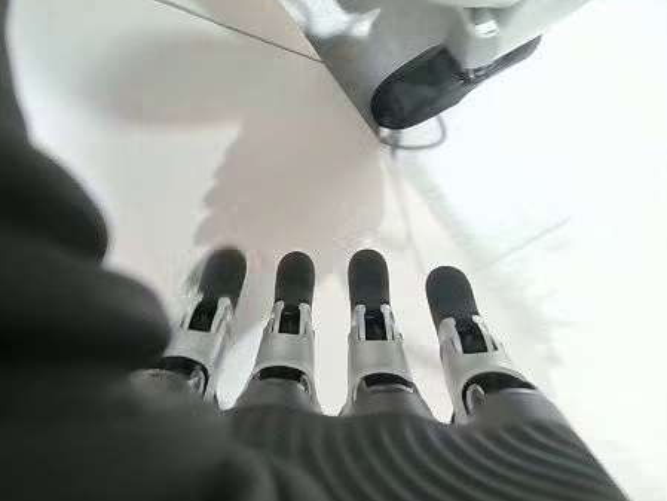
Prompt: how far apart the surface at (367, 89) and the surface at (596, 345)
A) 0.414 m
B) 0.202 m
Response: A)

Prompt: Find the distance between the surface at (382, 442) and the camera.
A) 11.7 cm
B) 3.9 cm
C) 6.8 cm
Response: C)

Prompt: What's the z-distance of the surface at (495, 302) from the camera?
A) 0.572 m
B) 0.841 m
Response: A)

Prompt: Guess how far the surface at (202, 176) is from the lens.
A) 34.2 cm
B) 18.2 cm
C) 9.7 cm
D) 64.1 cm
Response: B)

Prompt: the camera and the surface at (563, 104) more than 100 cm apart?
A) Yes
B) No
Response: B)

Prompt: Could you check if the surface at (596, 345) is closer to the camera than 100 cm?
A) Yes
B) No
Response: A)

